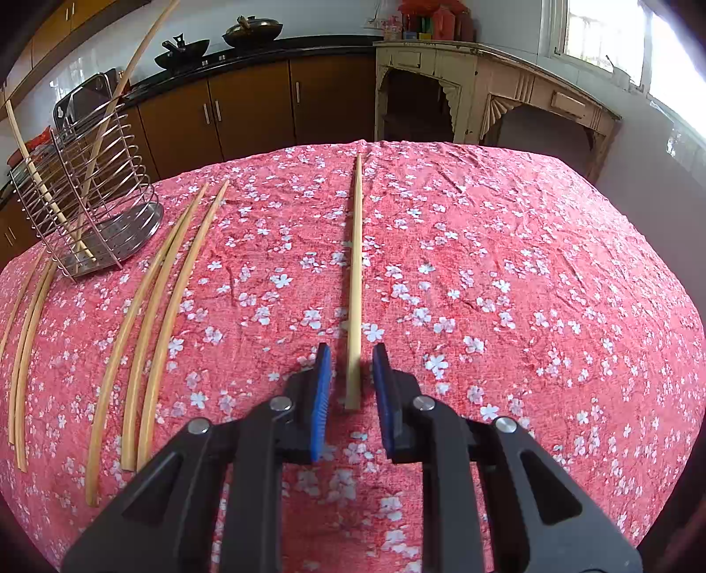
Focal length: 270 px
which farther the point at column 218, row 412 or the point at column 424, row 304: the point at column 424, row 304
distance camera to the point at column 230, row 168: 0.259 metres
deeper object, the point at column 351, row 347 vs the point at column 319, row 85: the point at column 319, row 85
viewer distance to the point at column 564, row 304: 0.148 metres
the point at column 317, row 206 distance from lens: 0.210 metres
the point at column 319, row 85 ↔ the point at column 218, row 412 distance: 1.320 metres
